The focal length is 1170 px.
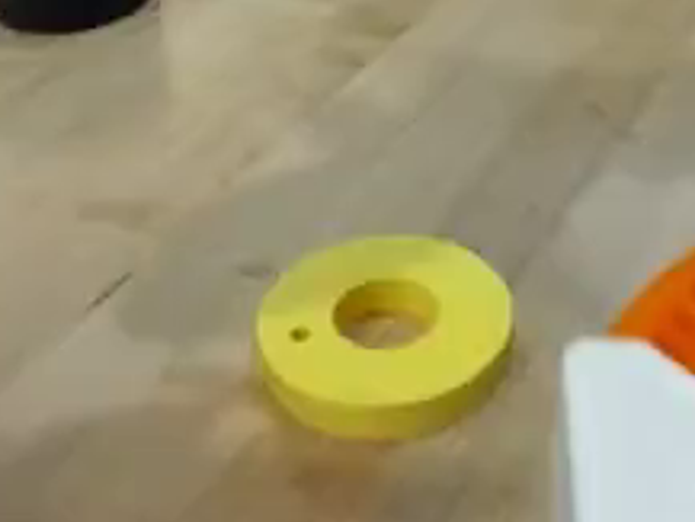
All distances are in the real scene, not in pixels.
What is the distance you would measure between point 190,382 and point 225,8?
287 millimetres

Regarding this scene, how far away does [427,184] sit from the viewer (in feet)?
1.628

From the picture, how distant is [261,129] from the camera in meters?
0.542

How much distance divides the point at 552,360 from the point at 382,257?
7.4 centimetres

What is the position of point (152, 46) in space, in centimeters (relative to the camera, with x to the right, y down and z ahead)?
(-9.9, -11.1, 61.4)

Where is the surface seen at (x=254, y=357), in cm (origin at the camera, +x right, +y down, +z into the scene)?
(-3.2, 3.4, 42.4)

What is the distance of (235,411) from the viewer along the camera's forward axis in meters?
0.405

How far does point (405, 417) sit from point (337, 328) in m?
0.051

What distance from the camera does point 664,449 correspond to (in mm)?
118

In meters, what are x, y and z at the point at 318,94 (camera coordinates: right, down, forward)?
(-0.013, -0.080, 0.563)

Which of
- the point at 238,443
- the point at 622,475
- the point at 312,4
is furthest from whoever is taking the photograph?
the point at 312,4

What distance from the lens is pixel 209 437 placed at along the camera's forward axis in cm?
39.7

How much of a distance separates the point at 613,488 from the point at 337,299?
1.008 feet

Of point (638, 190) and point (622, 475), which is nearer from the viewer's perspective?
point (622, 475)

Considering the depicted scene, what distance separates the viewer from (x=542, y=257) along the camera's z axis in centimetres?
45.1

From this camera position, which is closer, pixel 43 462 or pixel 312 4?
pixel 43 462

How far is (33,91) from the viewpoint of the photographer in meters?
0.584

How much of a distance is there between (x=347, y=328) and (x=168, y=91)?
0.203m

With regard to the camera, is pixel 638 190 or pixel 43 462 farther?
pixel 638 190

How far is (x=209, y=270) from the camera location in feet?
1.526

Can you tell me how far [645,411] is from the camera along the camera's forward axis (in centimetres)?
12.3

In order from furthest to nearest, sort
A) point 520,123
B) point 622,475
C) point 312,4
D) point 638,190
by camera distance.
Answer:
point 312,4, point 520,123, point 638,190, point 622,475

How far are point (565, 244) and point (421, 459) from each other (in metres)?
0.121
